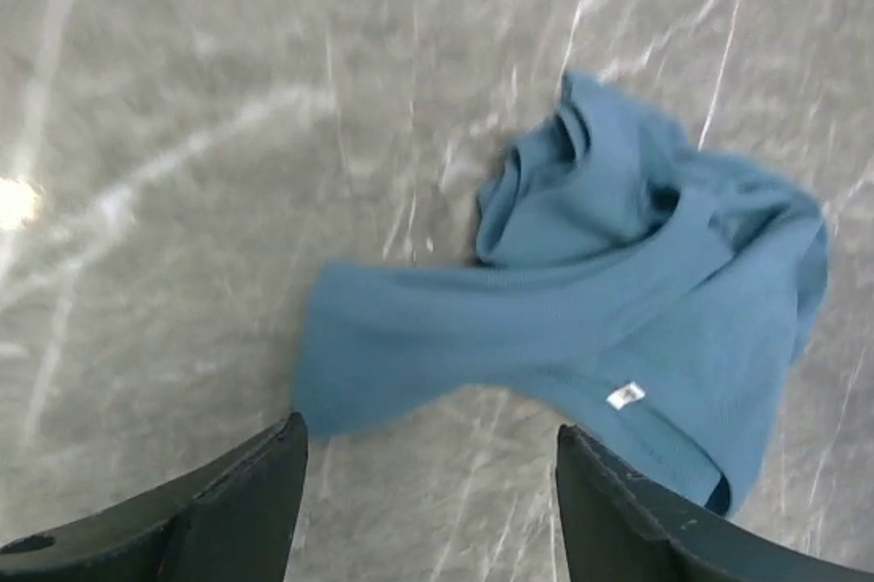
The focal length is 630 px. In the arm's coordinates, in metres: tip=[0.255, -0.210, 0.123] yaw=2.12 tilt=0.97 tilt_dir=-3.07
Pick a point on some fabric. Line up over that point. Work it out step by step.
Fabric: at (643, 294)
Spot straight below the gripper: (279, 391)
Offset right in the picture ≈ 0.154 m
Offset up in the picture ≈ 0.042 m
Picture right, in the arm's axes = (cos(yaw), sin(yaw)) = (cos(2.12), sin(2.12)) = (-0.522, 0.853)
Picture up, in the arm's axes = (-sin(yaw), cos(yaw)) = (-0.853, -0.522)
Move = offset right * picture right + offset up * picture up = 0.154 * (-0.522, 0.853) + 0.042 * (-0.853, -0.522) = (-0.116, 0.109) m
Goal = tip + move = (0.255, -0.210) + (-0.116, 0.109) = (0.139, -0.101) m
Length of the move = sqrt((-0.116)^2 + 0.109^2) = 0.159 m
Lined up before the move (within 0.02 m)? 0.159 >= 0.02, so no
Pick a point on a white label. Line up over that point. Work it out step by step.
White label: at (629, 393)
Spot straight below the gripper: (279, 391)
Offset right in the picture ≈ 0.168 m
Offset up in the picture ≈ -0.007 m
Picture right, in the arm's axes = (cos(yaw), sin(yaw)) = (cos(2.12), sin(2.12)) = (-0.522, 0.853)
Picture up, in the arm's axes = (-sin(yaw), cos(yaw)) = (-0.853, -0.522)
Move = offset right * picture right + offset up * picture up = 0.168 * (-0.522, 0.853) + (-0.007) * (-0.853, -0.522) = (-0.082, 0.147) m
Goal = tip + move = (0.255, -0.210) + (-0.082, 0.147) = (0.173, -0.063) m
Length of the move = sqrt((-0.082)^2 + 0.147^2) = 0.168 m
Lined up before the move (within 0.02 m)? 0.168 >= 0.02, so no
